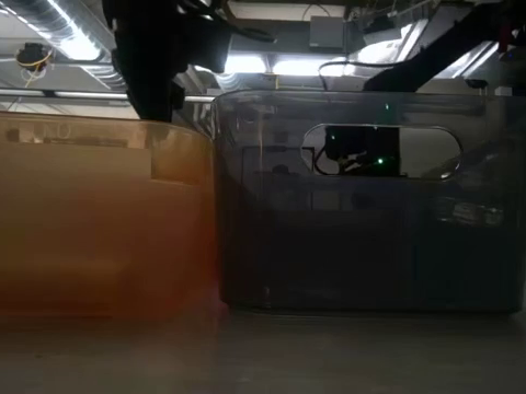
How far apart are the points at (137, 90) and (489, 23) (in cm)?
48.4
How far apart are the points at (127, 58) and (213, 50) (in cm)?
8.9
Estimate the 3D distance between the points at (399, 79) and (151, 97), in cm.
40.6
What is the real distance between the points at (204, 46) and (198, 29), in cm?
1.7
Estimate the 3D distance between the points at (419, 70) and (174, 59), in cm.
39.8
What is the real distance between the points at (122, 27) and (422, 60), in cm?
43.4
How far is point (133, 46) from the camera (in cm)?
30.9
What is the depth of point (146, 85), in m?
0.328
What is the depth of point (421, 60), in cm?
57.5
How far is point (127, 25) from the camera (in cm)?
34.0
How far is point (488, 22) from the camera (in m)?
0.517
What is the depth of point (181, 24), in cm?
30.2
